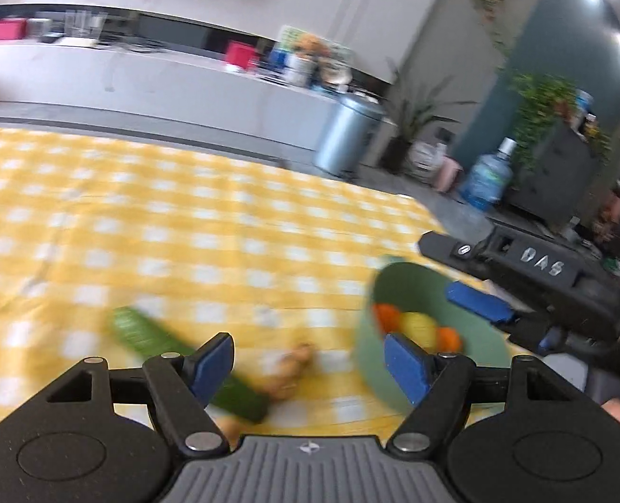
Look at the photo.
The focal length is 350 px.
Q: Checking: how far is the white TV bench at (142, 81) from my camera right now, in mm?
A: 1356 millimeters.
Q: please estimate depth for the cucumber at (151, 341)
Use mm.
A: 249 millimeters.
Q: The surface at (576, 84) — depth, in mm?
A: 2107 millimeters.
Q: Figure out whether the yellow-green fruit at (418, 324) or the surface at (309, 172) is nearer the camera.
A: The yellow-green fruit at (418, 324).
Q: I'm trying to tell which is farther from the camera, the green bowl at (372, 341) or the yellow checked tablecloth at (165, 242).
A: The yellow checked tablecloth.
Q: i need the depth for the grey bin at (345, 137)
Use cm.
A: 162.2 centimeters.
